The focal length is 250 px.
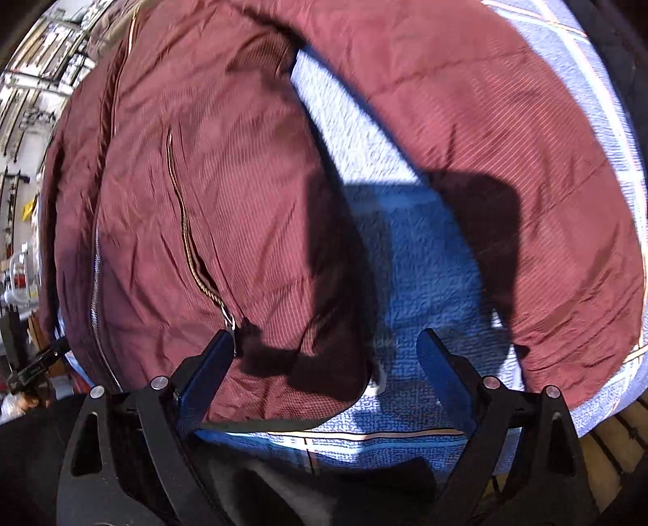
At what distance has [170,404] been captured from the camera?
58 millimetres

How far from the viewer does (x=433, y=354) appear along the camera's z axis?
9.3 cm

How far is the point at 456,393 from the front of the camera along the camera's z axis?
0.070 m

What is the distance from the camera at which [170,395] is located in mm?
61

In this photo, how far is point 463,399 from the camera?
0.212ft

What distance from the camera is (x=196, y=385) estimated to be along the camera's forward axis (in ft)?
0.231
